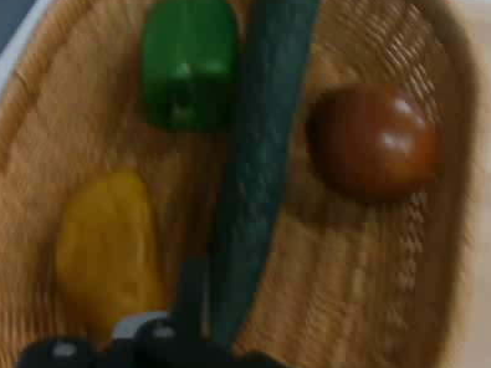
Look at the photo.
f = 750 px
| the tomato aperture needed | 2.8 inches |
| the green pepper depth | 17.1 inches |
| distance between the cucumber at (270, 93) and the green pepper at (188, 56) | 2.3 inches |
